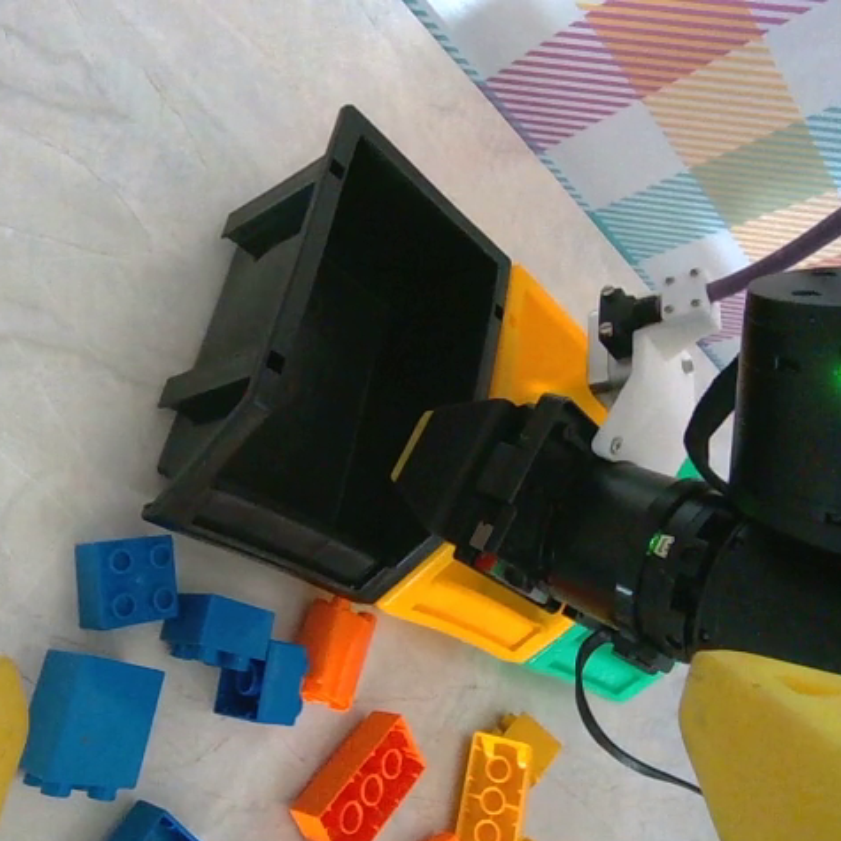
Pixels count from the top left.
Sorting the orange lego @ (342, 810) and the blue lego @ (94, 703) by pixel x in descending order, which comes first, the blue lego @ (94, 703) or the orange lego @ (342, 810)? the orange lego
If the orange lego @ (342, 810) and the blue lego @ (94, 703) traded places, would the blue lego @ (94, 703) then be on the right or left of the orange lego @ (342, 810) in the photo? right
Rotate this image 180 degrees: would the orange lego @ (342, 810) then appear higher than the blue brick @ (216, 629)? yes
